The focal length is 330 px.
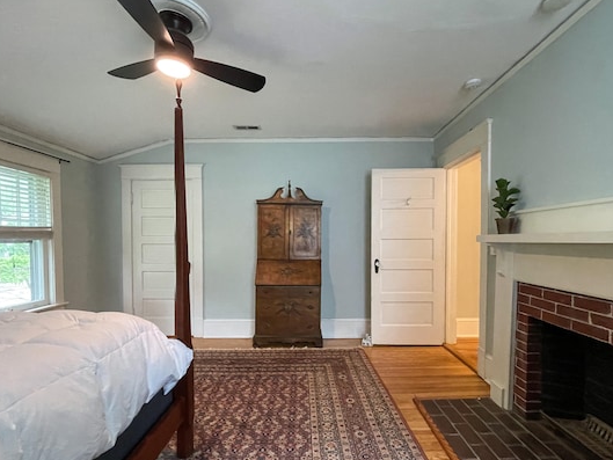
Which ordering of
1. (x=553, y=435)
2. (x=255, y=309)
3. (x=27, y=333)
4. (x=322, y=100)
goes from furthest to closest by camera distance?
(x=255, y=309)
(x=322, y=100)
(x=553, y=435)
(x=27, y=333)

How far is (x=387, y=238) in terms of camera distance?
3605 millimetres

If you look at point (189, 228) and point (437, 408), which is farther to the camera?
point (189, 228)

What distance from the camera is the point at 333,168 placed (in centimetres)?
394

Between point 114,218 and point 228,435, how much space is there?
3.10 metres

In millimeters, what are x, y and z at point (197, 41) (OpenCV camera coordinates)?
(-653, -1129, 2041)

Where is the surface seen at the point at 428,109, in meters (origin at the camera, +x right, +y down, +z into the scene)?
(1.12, -1.10, 3.07)

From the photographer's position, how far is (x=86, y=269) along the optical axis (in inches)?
148

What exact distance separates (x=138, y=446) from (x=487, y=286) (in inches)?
103

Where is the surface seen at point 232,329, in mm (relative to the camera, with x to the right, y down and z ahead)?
(-884, 1196, 3880)

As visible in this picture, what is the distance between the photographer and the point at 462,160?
317cm

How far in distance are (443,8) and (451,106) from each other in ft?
4.41

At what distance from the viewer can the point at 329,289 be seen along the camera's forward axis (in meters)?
3.88

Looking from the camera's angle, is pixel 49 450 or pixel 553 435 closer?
pixel 49 450

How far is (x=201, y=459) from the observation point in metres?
1.71

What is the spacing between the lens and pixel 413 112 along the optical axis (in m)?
3.15

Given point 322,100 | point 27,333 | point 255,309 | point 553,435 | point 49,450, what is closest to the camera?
point 49,450

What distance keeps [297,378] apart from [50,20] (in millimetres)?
2818

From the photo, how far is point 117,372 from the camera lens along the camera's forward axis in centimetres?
111

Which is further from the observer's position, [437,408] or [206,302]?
[206,302]

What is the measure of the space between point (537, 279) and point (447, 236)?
5.00ft

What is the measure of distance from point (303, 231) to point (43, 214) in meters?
2.57

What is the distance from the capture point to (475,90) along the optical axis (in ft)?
8.89
